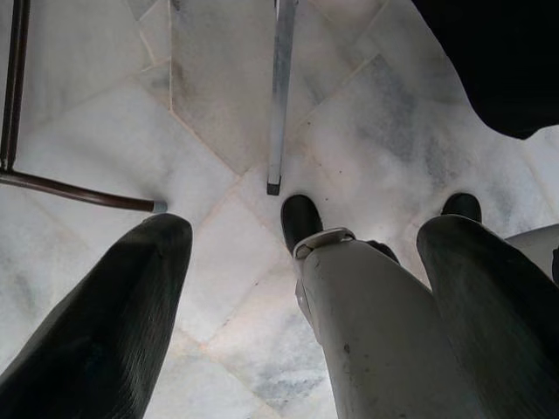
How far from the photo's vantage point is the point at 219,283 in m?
0.637

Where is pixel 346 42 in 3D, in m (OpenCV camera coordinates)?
(0.112, -0.288, 0.607)

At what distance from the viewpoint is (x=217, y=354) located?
651 millimetres

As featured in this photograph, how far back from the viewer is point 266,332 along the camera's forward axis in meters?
0.647

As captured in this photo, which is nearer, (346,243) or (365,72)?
(346,243)

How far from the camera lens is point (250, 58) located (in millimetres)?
606

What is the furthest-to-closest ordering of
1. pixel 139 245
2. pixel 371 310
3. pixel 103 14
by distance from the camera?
pixel 103 14, pixel 371 310, pixel 139 245

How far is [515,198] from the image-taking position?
63.6 cm

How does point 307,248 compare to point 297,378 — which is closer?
point 307,248

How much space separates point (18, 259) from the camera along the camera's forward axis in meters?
0.629

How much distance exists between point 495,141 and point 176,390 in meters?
0.741

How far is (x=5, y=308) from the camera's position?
2.094ft

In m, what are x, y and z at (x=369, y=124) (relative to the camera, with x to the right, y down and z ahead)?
(0.154, -0.148, 0.620)

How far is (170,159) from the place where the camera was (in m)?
0.618

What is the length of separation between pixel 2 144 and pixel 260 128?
0.383 meters

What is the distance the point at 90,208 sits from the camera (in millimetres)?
619

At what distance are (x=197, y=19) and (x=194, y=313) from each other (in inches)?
20.40

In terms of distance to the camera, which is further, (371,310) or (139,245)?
(371,310)

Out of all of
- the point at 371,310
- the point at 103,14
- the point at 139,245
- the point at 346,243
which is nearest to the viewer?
the point at 139,245

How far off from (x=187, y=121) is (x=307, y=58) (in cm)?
23.7

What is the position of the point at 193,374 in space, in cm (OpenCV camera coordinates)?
(-16.5, 30.9, 65.5)

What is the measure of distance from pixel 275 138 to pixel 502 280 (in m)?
0.468

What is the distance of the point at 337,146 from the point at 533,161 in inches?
13.97
